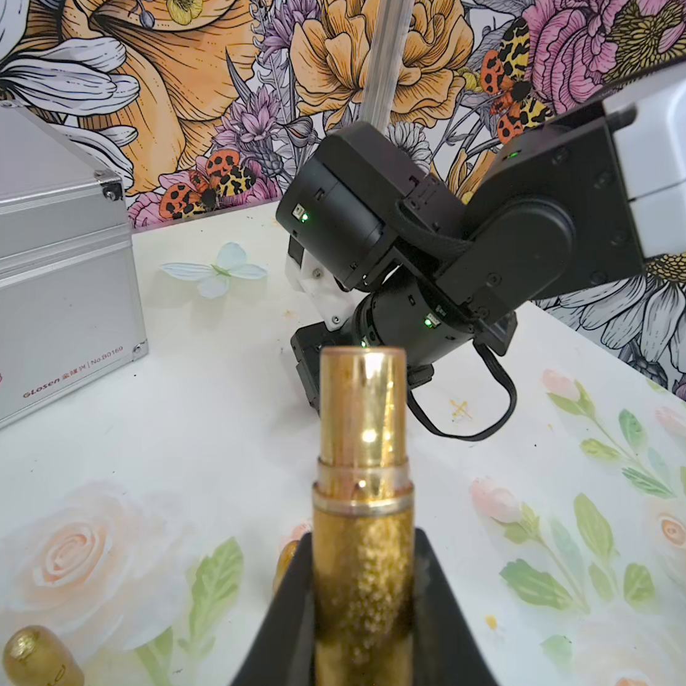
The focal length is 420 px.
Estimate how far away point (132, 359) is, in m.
0.380
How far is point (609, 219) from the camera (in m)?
0.166
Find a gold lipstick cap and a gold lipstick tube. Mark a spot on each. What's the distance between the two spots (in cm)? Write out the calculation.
Gold lipstick cap: pixel (44, 673), depth ≈ 18.4 cm
Gold lipstick tube: pixel (364, 529), depth ≈ 7.2 cm
Offset across the image ≈ 18.2 cm
Depth offset = 18.4 − 7.2 = 11.2 cm
Distance = √(offset across the image² + depth offset²) = √(18.2² + 11.2²) = 21.4 cm
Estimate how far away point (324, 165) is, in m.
0.216
